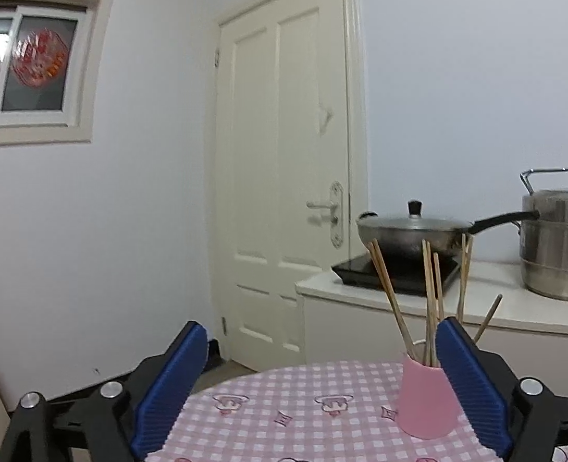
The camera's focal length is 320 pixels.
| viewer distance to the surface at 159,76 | 150.2 centimeters |
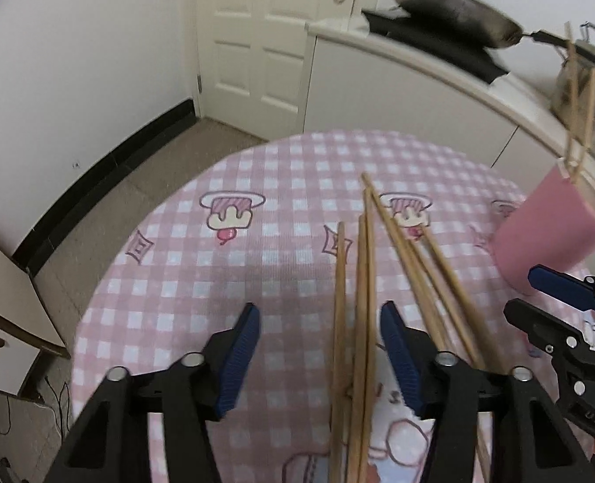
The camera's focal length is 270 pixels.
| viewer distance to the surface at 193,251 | 18.9 centimeters |
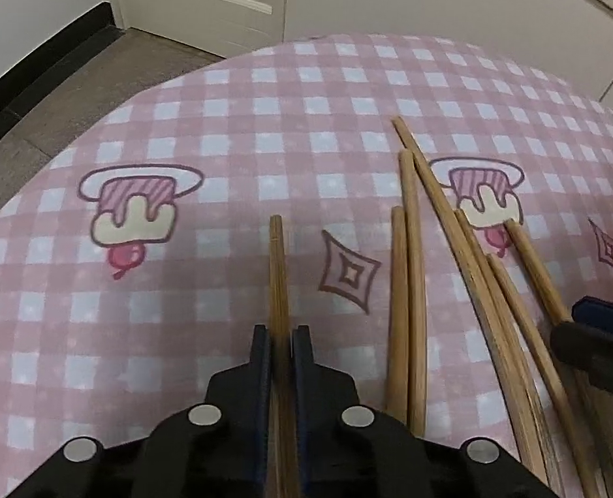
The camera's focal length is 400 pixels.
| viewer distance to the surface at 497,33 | 33.0 centimeters |
